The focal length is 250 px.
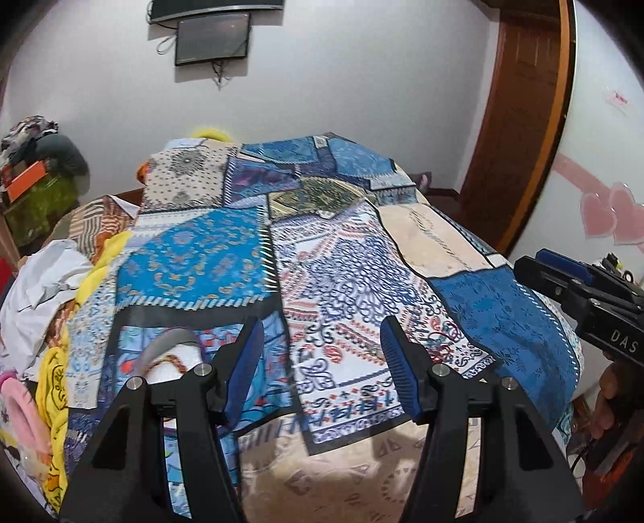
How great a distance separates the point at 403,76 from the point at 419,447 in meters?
1.859

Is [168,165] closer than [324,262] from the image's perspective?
No

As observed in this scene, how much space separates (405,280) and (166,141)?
1.516 meters

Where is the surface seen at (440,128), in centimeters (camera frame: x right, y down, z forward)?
(95.0, -106.1, 162.7)

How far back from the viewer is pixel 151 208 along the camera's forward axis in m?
0.490

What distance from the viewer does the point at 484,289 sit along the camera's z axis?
0.894ft

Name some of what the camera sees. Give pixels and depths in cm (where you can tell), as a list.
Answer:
- yellow cloth [52, 378]
- patchwork bedspread [329, 282]: 25.0 cm
- white sheet [36, 289]
- purple-rimmed jewelry tray [171, 355]: 18.2 cm

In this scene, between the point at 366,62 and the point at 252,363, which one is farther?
the point at 366,62

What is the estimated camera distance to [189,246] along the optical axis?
0.317m

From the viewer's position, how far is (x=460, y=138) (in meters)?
1.736

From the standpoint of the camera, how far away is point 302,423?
141 millimetres

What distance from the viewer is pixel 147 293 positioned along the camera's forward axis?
238 mm

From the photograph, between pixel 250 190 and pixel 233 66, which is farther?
pixel 233 66

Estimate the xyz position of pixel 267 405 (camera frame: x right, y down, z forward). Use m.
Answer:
(-0.041, 0.110, 0.160)

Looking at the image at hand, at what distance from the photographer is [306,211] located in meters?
0.406

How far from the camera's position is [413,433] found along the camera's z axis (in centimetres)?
12.8

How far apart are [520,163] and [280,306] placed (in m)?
1.952

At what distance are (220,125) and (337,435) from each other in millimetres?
1523
